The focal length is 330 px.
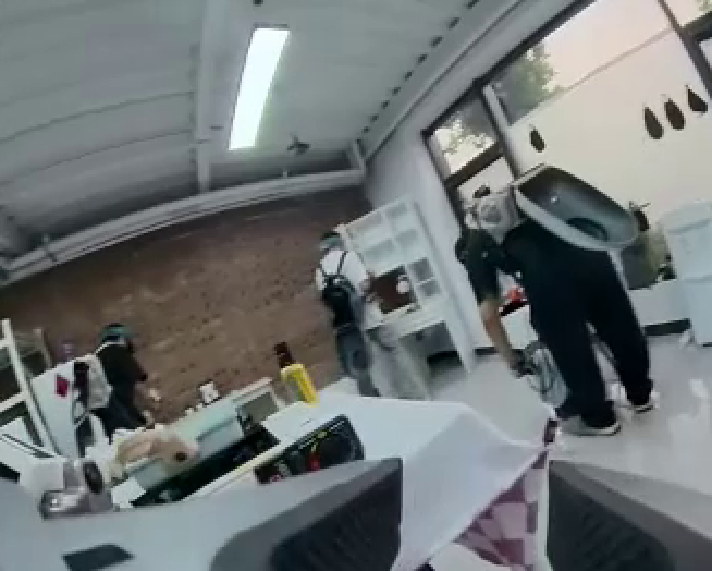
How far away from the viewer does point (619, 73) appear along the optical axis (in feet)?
5.24

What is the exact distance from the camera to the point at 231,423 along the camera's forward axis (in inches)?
17.74

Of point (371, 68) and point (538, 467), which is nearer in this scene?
point (538, 467)

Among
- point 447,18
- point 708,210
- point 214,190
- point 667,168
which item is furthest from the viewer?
point 214,190

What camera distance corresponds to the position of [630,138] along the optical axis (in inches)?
65.70

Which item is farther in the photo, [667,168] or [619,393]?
[667,168]

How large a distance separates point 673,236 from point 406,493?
1869mm

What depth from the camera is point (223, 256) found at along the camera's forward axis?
364.2cm

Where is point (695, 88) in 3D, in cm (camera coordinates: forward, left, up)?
(116.1, -197.5, 134.8)

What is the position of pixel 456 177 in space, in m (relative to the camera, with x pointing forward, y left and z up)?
(3.304, -1.004, 1.162)

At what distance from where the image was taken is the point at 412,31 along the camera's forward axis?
7.701ft

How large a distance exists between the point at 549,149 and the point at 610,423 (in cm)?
222.3

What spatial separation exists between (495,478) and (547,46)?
9.951ft

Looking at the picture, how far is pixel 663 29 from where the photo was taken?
1.22 metres

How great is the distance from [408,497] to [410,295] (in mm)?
3307

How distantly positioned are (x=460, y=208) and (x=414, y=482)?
3333 mm

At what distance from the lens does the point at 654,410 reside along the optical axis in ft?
3.32

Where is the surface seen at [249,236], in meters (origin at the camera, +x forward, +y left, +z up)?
(3.785, 1.182, 0.532)

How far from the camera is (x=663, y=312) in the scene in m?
1.56

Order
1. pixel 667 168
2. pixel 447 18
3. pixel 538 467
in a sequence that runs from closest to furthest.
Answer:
pixel 538 467, pixel 667 168, pixel 447 18

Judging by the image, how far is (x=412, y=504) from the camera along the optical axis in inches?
14.54

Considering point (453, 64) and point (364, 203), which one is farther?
point (364, 203)

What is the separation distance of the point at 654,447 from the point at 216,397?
3.53 metres
